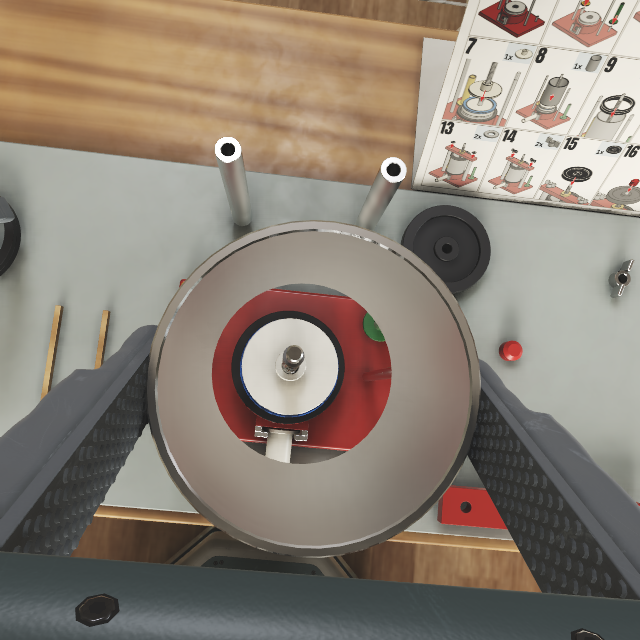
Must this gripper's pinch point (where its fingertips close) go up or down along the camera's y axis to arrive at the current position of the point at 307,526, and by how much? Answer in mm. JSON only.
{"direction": "down", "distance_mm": 49}

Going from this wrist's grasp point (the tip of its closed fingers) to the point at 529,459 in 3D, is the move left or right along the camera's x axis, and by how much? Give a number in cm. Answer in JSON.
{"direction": "right", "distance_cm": 5.4}

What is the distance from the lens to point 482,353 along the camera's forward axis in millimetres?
644

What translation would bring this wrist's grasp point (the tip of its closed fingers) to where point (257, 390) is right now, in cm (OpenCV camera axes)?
(-5.5, 4.6, 32.2)

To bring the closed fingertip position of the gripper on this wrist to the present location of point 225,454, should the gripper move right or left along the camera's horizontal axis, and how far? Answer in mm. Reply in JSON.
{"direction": "left", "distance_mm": 37}

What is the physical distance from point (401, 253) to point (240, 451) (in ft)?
0.463

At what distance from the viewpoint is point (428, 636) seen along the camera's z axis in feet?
0.221

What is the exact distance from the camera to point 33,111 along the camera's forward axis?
2.146 feet

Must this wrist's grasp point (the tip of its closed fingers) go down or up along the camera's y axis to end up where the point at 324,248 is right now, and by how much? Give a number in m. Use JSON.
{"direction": "up", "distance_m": 0.045}

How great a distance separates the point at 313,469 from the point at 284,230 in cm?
14.8

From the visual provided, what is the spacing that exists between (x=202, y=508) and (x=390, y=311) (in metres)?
0.125

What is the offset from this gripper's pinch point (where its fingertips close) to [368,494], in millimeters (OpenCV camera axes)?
(21, 45, 5)

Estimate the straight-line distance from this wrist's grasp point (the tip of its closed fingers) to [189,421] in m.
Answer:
0.050

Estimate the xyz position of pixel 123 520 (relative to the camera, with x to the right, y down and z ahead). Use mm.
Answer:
(-475, 485, 1384)

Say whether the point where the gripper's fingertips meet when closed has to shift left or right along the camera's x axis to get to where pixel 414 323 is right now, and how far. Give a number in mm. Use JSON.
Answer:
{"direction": "right", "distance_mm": 41}

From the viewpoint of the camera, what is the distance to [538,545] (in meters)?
0.131

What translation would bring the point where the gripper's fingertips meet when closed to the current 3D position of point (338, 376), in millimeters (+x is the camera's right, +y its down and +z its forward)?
(21, 37, 360)

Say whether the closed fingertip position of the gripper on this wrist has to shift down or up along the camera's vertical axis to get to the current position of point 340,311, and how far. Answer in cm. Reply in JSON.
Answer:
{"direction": "up", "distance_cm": 2.8}

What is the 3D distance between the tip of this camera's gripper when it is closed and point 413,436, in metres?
0.052

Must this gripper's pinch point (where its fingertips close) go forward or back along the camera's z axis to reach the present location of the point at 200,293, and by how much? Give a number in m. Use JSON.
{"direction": "back", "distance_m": 0.020}
